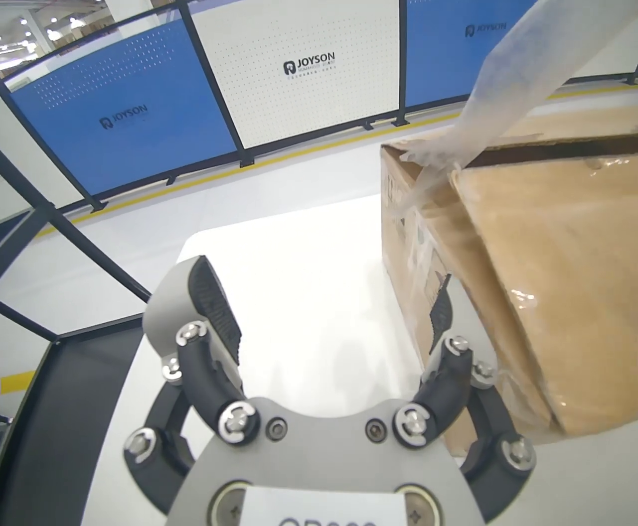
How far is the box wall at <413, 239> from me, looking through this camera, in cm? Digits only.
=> 18.2
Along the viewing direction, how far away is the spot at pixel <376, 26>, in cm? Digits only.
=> 168.0
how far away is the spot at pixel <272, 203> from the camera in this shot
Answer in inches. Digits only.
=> 65.3
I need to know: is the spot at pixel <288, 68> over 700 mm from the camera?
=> yes
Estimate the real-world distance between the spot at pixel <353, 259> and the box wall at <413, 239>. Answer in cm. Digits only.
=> 17.7
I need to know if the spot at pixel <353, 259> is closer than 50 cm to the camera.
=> yes
